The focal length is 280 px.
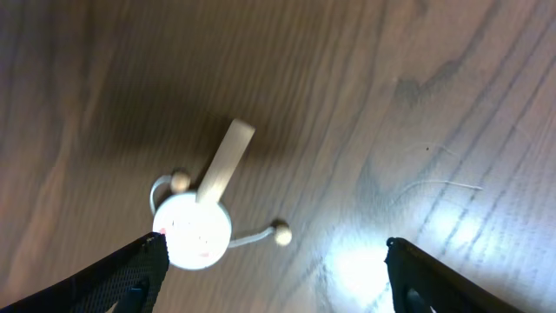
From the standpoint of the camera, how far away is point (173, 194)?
0.624 ft

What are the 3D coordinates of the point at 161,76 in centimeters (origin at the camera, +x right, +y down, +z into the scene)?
(-7.5, -5.2, 18.5)

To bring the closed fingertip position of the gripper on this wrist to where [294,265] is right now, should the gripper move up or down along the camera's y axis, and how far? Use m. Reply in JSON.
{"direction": "down", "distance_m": 0.041}

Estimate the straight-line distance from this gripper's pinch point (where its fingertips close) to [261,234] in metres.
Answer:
0.099

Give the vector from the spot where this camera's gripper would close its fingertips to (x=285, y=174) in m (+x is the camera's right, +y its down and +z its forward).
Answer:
(0.007, -0.022, 0.093)

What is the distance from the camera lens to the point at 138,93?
18.6cm

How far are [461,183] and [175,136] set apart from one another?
7.59 inches

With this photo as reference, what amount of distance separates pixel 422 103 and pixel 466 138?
0.124 feet

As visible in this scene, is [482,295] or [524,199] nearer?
[482,295]

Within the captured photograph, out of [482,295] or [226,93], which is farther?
[226,93]

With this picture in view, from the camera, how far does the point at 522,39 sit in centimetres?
17.8

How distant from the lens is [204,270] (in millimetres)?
194

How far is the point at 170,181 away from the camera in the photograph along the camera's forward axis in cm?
18.9

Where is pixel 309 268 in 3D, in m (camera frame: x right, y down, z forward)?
(0.023, 0.077, 0.193)

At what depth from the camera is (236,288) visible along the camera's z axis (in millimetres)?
195

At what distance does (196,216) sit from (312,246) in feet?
0.262

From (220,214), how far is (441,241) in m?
0.150

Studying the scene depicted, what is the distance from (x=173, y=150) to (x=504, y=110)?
0.718 ft

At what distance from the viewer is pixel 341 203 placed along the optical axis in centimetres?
18.8

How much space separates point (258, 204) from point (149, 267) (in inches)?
4.24

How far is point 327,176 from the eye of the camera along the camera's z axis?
0.187 meters

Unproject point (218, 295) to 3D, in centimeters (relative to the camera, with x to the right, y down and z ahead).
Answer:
(-4.0, 9.7, 19.5)

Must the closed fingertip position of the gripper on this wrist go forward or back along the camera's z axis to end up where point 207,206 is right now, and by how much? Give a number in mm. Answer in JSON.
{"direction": "forward", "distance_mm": 87}

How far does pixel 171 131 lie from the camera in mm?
187
